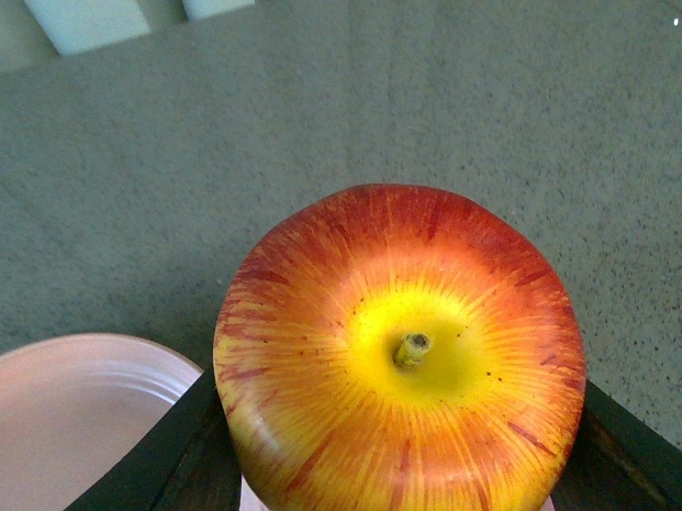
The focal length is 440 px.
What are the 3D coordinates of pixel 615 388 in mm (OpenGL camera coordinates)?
(147, -71, -232)

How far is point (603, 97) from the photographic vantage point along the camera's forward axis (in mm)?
358

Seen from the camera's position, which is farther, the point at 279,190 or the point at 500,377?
the point at 279,190

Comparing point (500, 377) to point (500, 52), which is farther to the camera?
point (500, 52)

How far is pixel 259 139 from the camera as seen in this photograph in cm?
34.5

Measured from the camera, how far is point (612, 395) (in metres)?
0.23

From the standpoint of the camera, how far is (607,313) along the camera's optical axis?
255mm

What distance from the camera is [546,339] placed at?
72 millimetres

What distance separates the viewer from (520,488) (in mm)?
64

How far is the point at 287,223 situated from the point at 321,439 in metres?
0.04

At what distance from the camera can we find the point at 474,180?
312mm

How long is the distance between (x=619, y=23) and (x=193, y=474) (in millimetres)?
516

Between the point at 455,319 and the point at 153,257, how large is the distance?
10.09 inches

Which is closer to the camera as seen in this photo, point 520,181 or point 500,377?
point 500,377

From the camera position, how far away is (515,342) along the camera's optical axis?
0.235 feet

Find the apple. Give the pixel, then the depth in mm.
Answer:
[399,354], 72 mm

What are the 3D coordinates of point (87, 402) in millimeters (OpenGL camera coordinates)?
(-133, -77, -226)

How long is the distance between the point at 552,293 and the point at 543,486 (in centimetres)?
3.1
